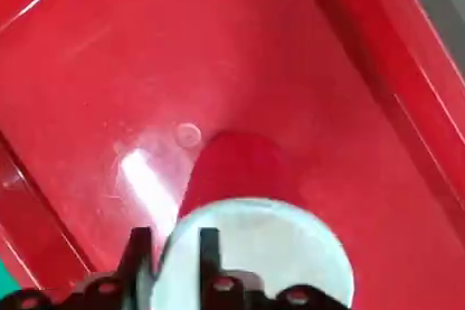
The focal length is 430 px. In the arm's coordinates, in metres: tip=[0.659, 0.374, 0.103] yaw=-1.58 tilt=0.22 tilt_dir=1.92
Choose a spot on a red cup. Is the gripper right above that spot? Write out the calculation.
Red cup: pixel (239, 216)
Where the gripper would land: (177, 246)
Gap right in the picture ≈ 0.023 m
Gap up in the picture ≈ 0.014 m
Picture right, in the arm's axes = (cos(yaw), sin(yaw)) = (cos(-1.58), sin(-1.58)) = (-0.009, -1.000)
Picture up, in the arm's axes = (-sin(yaw), cos(yaw)) = (1.000, -0.009)
Move = gap right × picture right + gap up × picture up = 0.023 × (-0.009, -1.000) + 0.014 × (1.000, -0.009) = (0.014, -0.023) m
New position = tip + move = (0.659, 0.374) + (0.014, -0.023) = (0.673, 0.351) m
Length of the move = √(0.014² + (-0.023)²) = 0.027 m
Lined up (within 0.02 m)? 0.027 ≥ 0.02, so no
